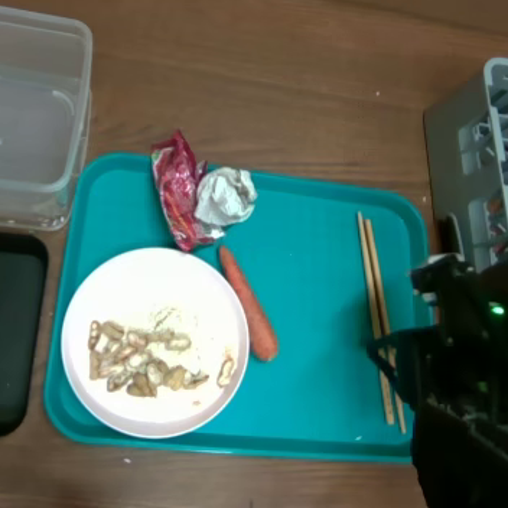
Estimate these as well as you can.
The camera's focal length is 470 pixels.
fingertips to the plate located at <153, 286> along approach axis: 35.4 cm.
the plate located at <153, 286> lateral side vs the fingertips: Left.
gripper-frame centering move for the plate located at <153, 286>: Left: 4.1 cm, then down: 17.8 cm.
